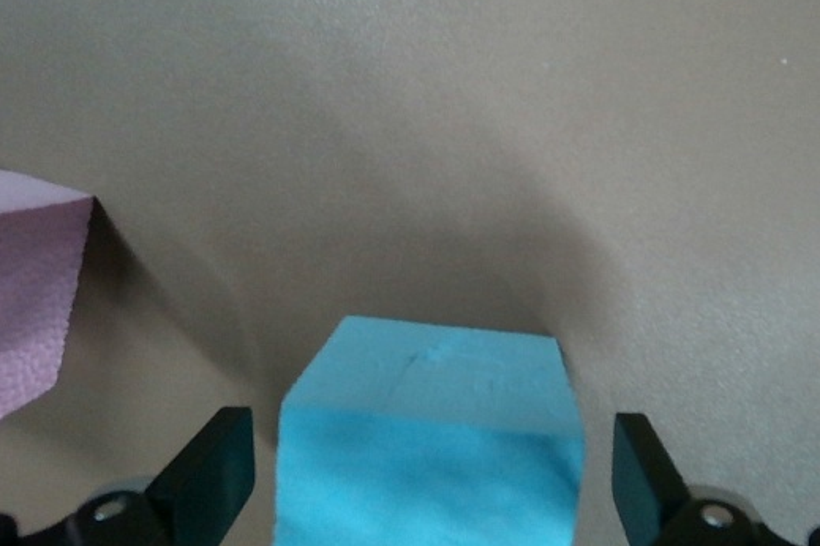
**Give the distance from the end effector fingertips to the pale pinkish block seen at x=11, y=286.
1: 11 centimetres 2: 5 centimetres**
1

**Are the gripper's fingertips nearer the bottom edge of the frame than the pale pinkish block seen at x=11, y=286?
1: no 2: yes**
2

